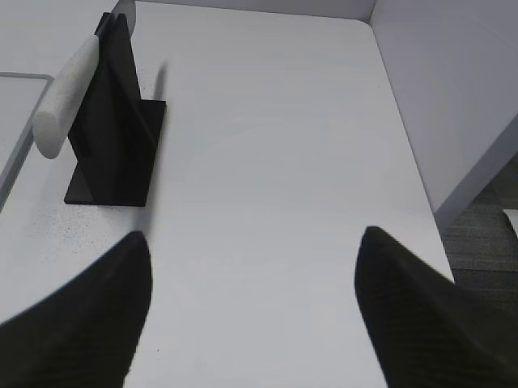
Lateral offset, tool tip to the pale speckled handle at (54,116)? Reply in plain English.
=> The lateral move that lines the hand up with the pale speckled handle at (54,116) is 133 mm to the left.
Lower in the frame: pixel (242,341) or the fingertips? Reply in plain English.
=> Pixel (242,341) is lower in the frame.
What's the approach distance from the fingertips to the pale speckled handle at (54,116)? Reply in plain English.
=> The approach-axis offset between the TCP and the pale speckled handle at (54,116) is 167 mm.
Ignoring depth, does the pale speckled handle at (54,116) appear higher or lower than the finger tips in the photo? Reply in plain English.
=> The pale speckled handle at (54,116) is higher in the photo.
